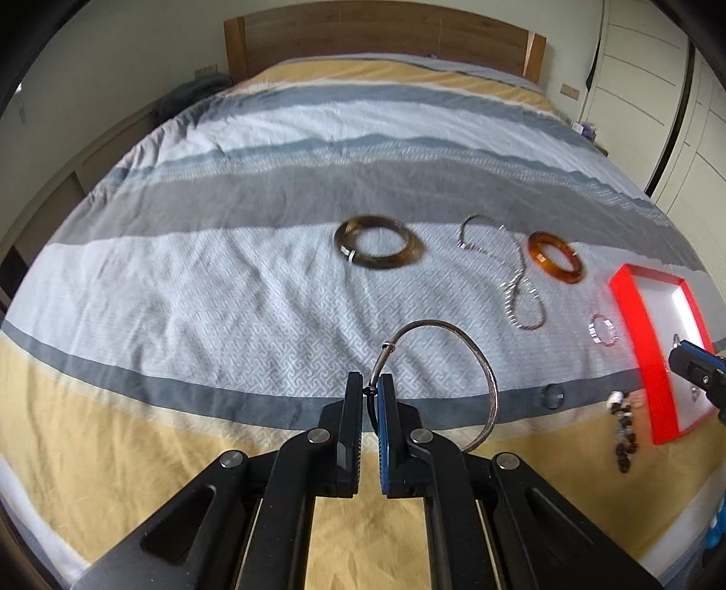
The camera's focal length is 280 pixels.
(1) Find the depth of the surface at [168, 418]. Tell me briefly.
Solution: About 15.7 cm.
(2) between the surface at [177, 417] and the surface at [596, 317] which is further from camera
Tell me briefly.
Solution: The surface at [596, 317].
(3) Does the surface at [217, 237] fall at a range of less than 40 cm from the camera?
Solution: Yes
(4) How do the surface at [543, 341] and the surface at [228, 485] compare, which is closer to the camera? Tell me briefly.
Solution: The surface at [228, 485].
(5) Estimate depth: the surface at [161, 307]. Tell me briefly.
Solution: Close to 21.4 cm.
